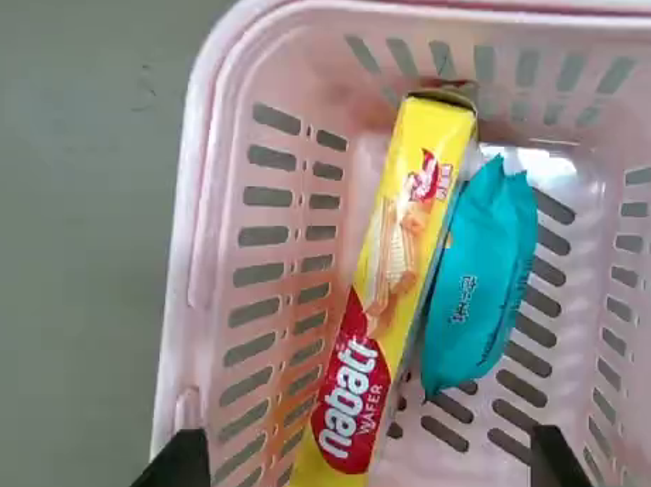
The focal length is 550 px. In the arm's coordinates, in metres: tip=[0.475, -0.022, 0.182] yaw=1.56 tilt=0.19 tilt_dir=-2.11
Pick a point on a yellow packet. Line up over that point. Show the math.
Yellow packet: pixel (379, 309)
Where the gripper would land: (430, 339)
Error right in the image ≈ -0.016 m
Error up in the image ≈ 0.023 m
Image right, in the arm's axes = (cos(yaw), sin(yaw)) = (cos(1.56), sin(1.56)) = (0.011, 1.000)
Image up, in the arm's axes = (-sin(yaw), cos(yaw)) = (-1.000, 0.011)
Move = error right × image right + error up × image up = -0.016 × (0.011, 1.000) + 0.023 × (-1.000, 0.011) = (-0.023, -0.016) m
New position = tip + move = (0.475, -0.022) + (-0.023, -0.016) = (0.452, -0.038) m
Distance to move = √((-0.023)² + (-0.016)²) = 0.028 m
Already lined up (within 0.02 m)? 0.028 ≥ 0.02, so no
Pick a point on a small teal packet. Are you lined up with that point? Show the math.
Small teal packet: pixel (476, 273)
Where the gripper would land: (430, 339)
Error right in the image ≈ 0.024 m
Error up in the image ≈ 0.035 m
Image right, in the arm's axes = (cos(yaw), sin(yaw)) = (cos(1.56), sin(1.56)) = (0.011, 1.000)
Image up, in the arm's axes = (-sin(yaw), cos(yaw)) = (-1.000, 0.011)
Move = error right × image right + error up × image up = 0.024 × (0.011, 1.000) + 0.035 × (-1.000, 0.011) = (-0.035, 0.024) m
New position = tip + move = (0.475, -0.022) + (-0.035, 0.024) = (0.440, 0.002) m
Distance to move = √((-0.035)² + 0.024²) = 0.042 m
Lined up (within 0.02 m)? 0.042 ≥ 0.02, so no
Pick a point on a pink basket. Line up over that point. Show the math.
Pink basket: pixel (233, 223)
Where the gripper would land: (430, 339)
Error right in the image ≈ -0.065 m
Error up in the image ≈ 0.060 m
Image right, in the arm's axes = (cos(yaw), sin(yaw)) = (cos(1.56), sin(1.56)) = (0.011, 1.000)
Image up, in the arm's axes = (-sin(yaw), cos(yaw)) = (-1.000, 0.011)
Move = error right × image right + error up × image up = -0.065 × (0.011, 1.000) + 0.060 × (-1.000, 0.011) = (-0.061, -0.064) m
New position = tip + move = (0.475, -0.022) + (-0.061, -0.064) = (0.414, -0.086) m
Distance to move = √((-0.061)² + (-0.064)²) = 0.088 m
Already lined up (within 0.02 m)? 0.088 ≥ 0.02, so no
